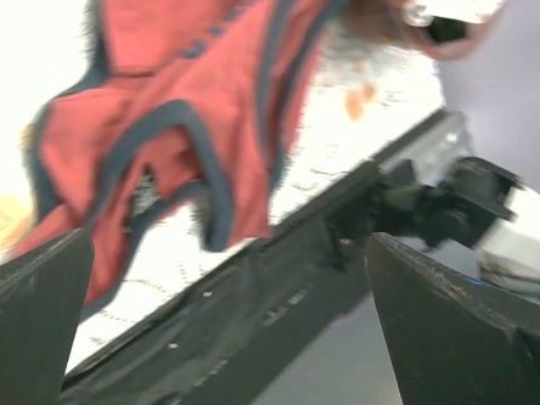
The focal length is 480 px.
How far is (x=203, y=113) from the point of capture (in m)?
0.341

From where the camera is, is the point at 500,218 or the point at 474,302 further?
the point at 500,218

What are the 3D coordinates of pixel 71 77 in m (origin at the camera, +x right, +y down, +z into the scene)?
(-0.139, -0.088, 0.320)

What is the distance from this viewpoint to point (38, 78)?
30.4 cm

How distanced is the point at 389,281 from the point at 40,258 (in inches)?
3.60

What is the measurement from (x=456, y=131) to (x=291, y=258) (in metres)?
0.422

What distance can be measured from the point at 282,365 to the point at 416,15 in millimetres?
354

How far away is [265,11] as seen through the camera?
363 mm

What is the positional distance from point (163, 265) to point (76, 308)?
244 mm

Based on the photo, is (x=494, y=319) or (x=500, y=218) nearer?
(x=494, y=319)

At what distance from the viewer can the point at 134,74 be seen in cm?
32.4

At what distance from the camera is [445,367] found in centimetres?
10.1

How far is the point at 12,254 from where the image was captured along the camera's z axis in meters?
0.293

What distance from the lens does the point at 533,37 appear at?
0.670 metres

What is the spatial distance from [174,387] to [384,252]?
0.300m

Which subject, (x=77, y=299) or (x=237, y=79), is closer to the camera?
(x=77, y=299)

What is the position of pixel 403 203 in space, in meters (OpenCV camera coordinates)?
(0.148, 0.001, 0.548)

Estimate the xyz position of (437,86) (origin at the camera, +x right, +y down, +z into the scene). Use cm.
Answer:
(24.8, -17.3, 72.5)

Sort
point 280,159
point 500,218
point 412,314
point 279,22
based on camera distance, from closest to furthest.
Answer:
point 412,314 < point 279,22 < point 280,159 < point 500,218

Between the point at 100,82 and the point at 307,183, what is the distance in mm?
248

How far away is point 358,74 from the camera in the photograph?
0.576m

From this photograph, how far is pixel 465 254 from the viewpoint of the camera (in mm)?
787

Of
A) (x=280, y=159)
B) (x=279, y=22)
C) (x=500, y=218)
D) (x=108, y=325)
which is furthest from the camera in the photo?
(x=500, y=218)
